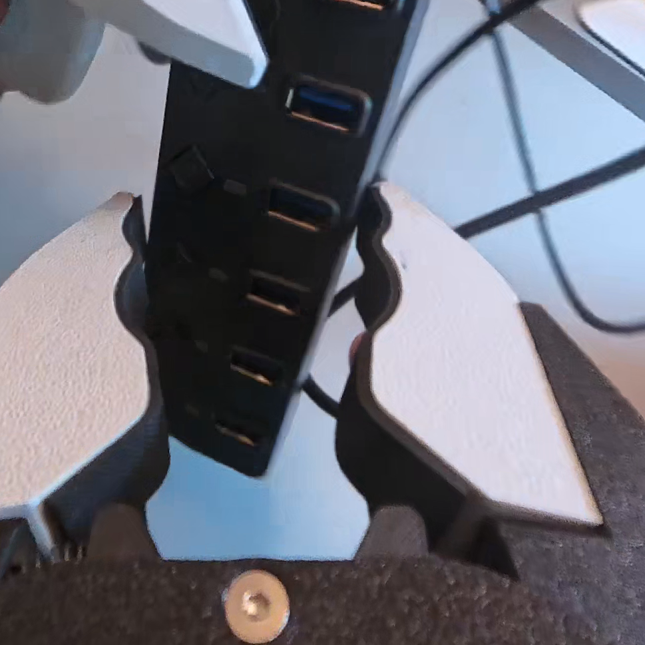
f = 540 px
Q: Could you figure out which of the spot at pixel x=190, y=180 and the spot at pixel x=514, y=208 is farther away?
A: The spot at pixel x=514, y=208
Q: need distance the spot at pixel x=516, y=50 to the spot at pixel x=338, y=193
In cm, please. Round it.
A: About 34 centimetres
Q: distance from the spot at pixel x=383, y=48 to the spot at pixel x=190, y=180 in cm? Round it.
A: About 5 centimetres
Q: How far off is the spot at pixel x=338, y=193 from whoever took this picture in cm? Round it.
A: About 11 centimetres
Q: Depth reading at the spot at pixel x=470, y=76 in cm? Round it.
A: About 34 centimetres
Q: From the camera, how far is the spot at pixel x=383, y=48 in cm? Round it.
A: About 9 centimetres
